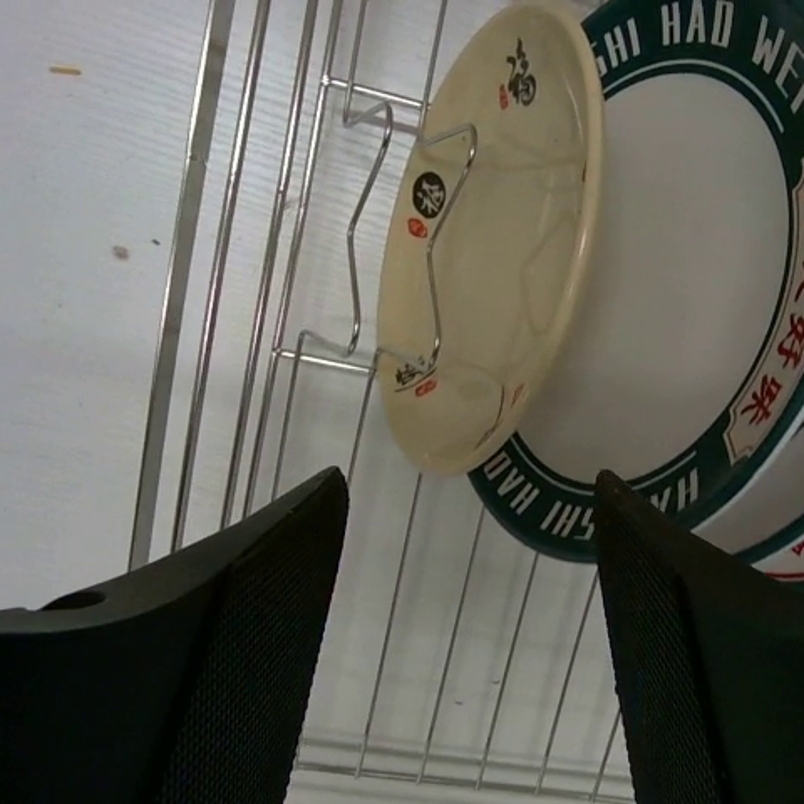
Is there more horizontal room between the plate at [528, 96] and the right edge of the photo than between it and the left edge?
no

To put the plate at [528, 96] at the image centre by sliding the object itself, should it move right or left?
left

